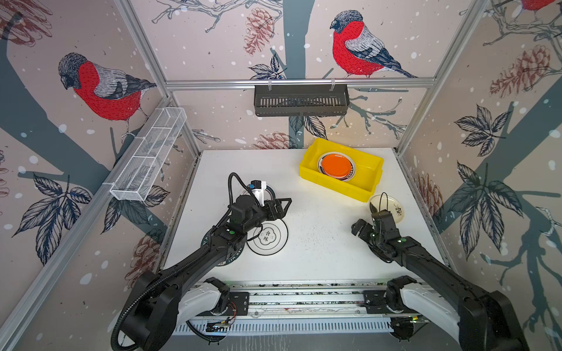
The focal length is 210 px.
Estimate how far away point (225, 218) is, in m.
0.642
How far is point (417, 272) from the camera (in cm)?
56.0
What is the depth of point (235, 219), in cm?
63.0
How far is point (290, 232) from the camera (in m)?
0.922
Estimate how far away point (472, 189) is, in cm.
77.0
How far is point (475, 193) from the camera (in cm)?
76.0
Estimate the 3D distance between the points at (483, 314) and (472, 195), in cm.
50.7
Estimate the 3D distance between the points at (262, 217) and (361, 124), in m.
0.793
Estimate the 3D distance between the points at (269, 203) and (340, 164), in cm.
56.0
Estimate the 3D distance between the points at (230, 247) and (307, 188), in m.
0.571
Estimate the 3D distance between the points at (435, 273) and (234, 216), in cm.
53.5
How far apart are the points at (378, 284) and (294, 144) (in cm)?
80.7
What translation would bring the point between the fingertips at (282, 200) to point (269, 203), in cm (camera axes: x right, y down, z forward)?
-4.3, -0.6, -10.1
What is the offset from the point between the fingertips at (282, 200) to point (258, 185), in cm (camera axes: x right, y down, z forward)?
-8.2, -6.5, -6.9
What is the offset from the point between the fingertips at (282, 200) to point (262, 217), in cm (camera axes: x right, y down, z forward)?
-6.6, 4.1, -10.4
